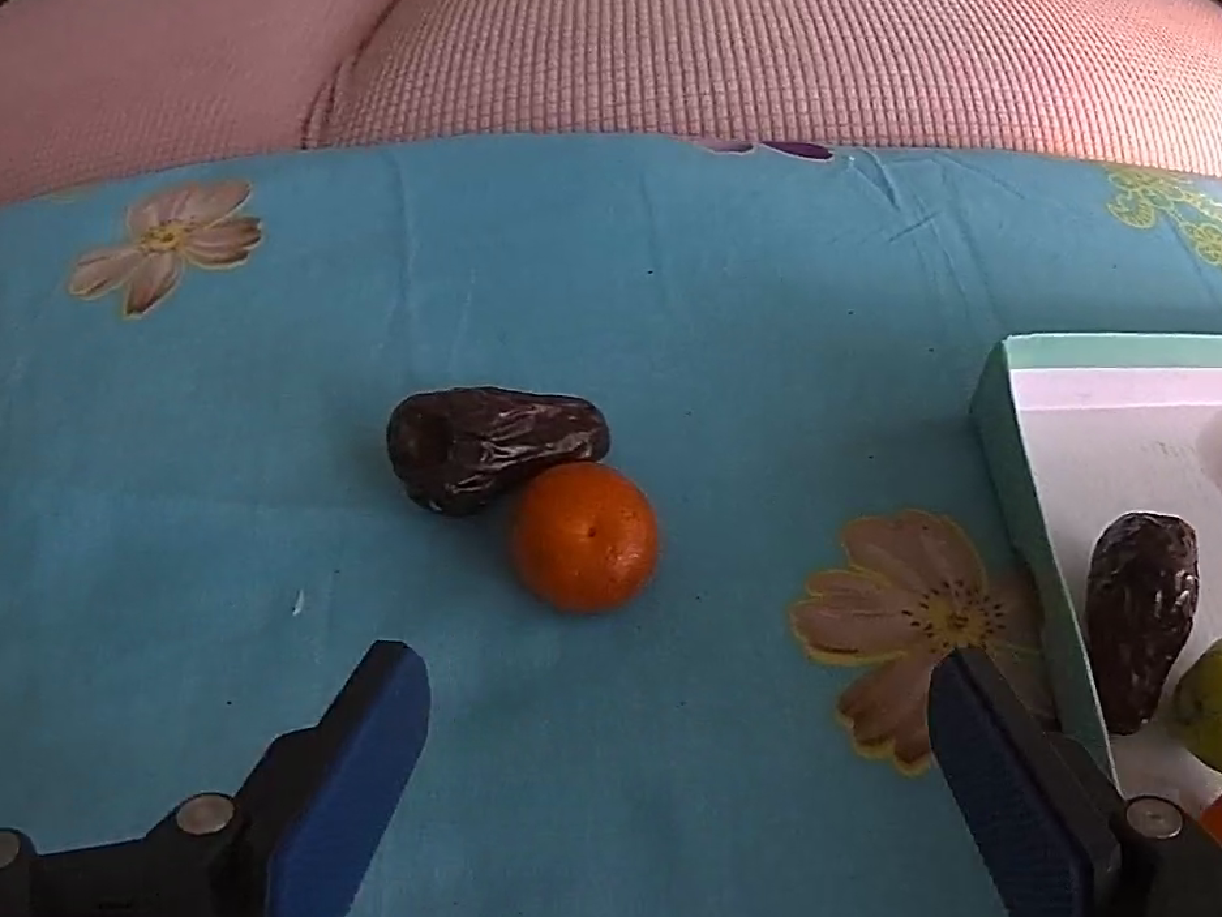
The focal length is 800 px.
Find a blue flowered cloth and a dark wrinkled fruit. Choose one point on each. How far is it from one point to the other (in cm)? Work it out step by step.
Blue flowered cloth: pixel (67, 519), depth ≈ 19.7 cm
Dark wrinkled fruit: pixel (464, 449), depth ≈ 18.8 cm
Gap in the image plane ≈ 14.1 cm
Depth gap = 19.7 - 18.8 = 0.9 cm
Distance = √(gap in the image plane² + depth gap²) = √(14.1² + 0.9²) = 14.1 cm
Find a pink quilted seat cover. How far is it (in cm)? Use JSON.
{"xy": [725, 13], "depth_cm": 39.5}
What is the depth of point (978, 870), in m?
0.15
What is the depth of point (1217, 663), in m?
0.15
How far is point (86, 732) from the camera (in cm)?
16.0
